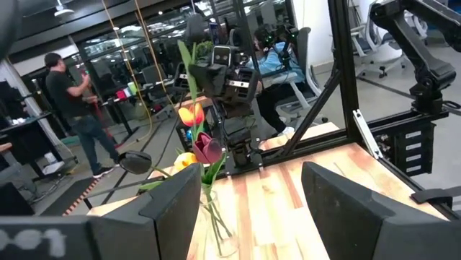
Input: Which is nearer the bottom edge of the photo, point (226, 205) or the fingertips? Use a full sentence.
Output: Point (226, 205) is nearer the bottom of the photo than the fingertips.
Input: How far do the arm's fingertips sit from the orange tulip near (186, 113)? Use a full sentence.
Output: The orange tulip near (186, 113) sits 38.1 centimeters from the gripper's fingertips.
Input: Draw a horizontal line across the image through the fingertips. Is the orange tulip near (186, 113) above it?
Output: Yes.
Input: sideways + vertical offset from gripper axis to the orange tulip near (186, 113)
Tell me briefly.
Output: Shift 10.4 centimeters to the left and 6.9 centimeters down.
